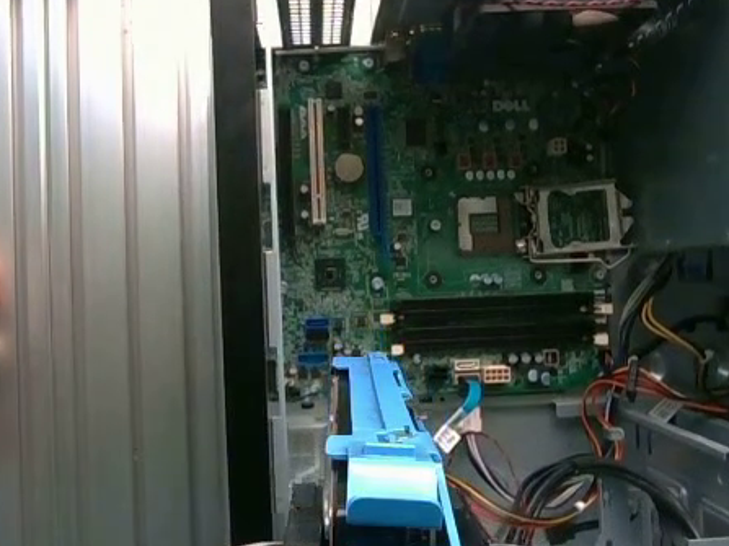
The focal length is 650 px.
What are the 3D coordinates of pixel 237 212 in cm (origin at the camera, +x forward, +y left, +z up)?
(29.1, 5.8, 2.7)

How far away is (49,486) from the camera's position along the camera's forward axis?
45.3 cm

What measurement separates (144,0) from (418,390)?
1.129 ft

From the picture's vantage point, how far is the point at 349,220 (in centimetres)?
45.0

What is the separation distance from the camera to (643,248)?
428mm

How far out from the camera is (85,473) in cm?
45.5

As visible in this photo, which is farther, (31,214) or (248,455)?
(31,214)

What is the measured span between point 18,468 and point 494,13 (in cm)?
43.2

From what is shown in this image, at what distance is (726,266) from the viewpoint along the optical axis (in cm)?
47.7

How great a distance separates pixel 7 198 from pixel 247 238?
263 mm

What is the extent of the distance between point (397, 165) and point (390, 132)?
24mm

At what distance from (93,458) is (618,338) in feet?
1.26

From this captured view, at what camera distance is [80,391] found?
0.46 meters

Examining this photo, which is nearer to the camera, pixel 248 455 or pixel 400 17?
pixel 248 455

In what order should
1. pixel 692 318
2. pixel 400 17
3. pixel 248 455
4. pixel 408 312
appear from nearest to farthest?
pixel 248 455 < pixel 400 17 < pixel 408 312 < pixel 692 318

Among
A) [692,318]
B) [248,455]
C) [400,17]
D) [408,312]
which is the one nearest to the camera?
[248,455]

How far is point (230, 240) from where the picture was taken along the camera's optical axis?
0.29m

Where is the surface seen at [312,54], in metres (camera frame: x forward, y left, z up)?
(0.450, 0.037, 0.154)

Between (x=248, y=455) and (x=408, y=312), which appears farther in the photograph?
(x=408, y=312)

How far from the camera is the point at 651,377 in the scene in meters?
0.43

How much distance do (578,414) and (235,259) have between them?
0.29 metres

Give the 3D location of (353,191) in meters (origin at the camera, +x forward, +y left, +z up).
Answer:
(0.450, 0.008, 0.057)

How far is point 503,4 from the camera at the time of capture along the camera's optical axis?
315mm
